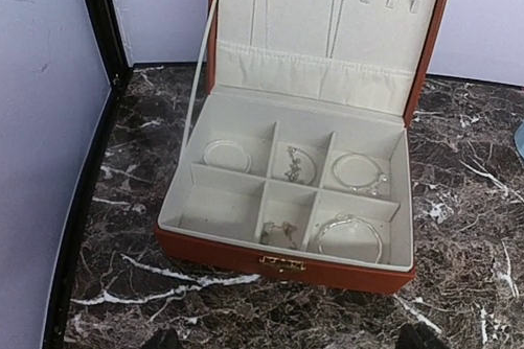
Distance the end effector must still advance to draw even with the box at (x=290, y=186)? 9.9 in from the fingertips.
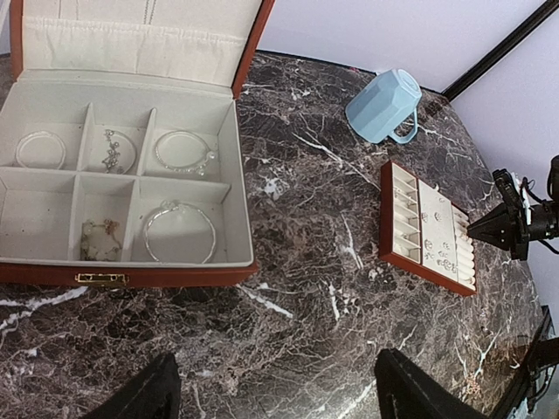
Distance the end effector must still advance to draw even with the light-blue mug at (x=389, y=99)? 14.0 in from the fingertips.
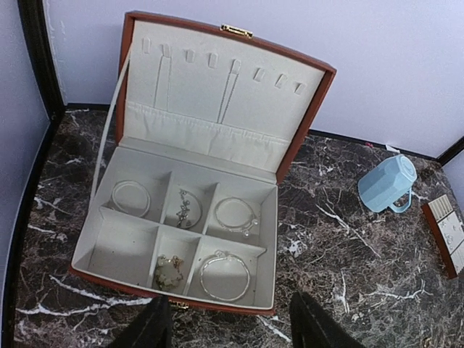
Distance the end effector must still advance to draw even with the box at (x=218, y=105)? 9.2 in from the fingertips.
